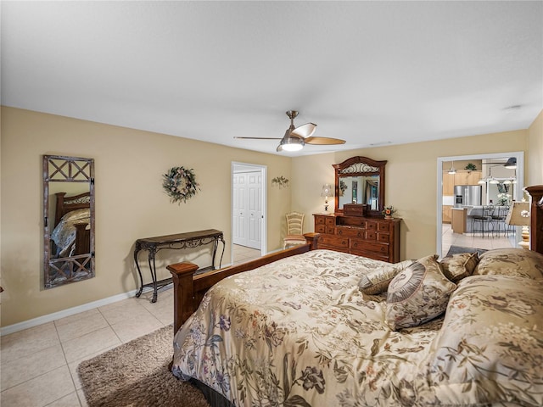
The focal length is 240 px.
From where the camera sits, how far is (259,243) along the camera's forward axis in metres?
6.27

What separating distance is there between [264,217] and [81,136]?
3601mm

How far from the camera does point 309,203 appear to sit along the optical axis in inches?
233

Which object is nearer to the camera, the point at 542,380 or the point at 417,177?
the point at 542,380

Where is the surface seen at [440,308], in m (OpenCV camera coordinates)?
(0.91, 0.56, 1.29)

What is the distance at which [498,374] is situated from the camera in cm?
78

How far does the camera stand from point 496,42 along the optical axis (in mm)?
1524

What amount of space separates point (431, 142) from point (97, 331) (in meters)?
5.60

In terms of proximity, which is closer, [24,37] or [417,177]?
[24,37]

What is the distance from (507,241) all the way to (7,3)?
8.74 metres

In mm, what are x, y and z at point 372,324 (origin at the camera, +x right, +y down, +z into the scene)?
(580, 691, 1379)

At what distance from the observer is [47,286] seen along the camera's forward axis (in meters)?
2.81

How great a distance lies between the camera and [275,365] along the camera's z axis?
4.17 ft

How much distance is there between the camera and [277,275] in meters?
2.06

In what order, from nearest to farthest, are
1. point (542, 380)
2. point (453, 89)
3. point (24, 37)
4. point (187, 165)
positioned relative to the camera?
point (542, 380), point (24, 37), point (453, 89), point (187, 165)

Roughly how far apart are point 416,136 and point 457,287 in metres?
3.35

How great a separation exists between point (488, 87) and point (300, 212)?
431 cm

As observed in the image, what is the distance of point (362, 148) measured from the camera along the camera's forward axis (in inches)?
196

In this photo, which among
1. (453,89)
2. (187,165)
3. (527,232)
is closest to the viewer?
(453,89)

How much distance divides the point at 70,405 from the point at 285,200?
498 centimetres

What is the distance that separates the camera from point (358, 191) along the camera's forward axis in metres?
5.09

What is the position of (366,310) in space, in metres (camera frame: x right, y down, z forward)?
(0.60, 0.68, 1.52)

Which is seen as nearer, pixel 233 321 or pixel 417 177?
pixel 233 321
